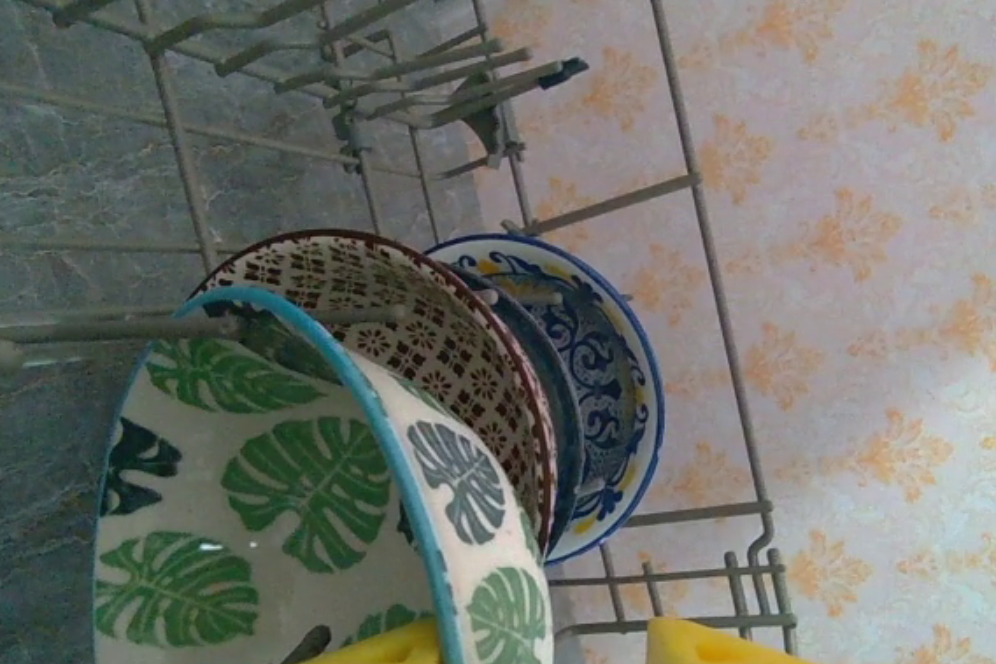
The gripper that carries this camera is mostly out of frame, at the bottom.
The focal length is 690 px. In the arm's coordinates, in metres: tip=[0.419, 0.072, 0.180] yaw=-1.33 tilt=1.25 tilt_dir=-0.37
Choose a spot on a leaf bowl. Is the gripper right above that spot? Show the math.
Leaf bowl: pixel (253, 487)
Spot straight below the gripper: (537, 652)
Offset right in the picture ≈ 0.018 m, after correcting for the viewing angle (in raw pixels, the point is left of the landing spot)
Offset up in the picture ≈ 0.043 m
Picture right, in the arm's axes = (cos(yaw), sin(yaw)) = (cos(-1.33), sin(-1.33)) = (0.238, -0.971)
Picture up, in the arm's axes = (-sin(yaw), cos(yaw)) = (0.971, 0.238)
Move = offset right × picture right + offset up × picture up = 0.018 × (0.238, -0.971) + 0.043 × (0.971, 0.238) = (0.046, -0.007) m
Goal = tip + move = (0.419, 0.072) + (0.046, -0.007) = (0.465, 0.065) m
Length of the move = √(0.046² + (-0.007)²) = 0.047 m
Lined up (within 0.02 m)? 0.047 ≥ 0.02, so no
